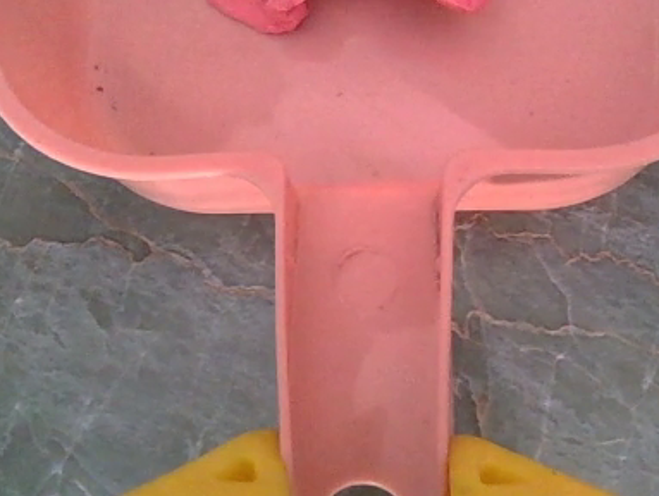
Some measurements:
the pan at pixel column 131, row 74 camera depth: 14.3 cm.
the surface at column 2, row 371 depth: 13.7 cm.
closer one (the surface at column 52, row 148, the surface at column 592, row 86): The surface at column 52, row 148.
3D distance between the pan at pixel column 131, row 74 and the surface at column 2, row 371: 6.5 cm.
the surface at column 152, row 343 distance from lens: 13.5 cm.
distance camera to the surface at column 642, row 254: 12.6 cm.
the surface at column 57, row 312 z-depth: 13.8 cm.
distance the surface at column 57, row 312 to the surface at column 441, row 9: 10.0 cm.
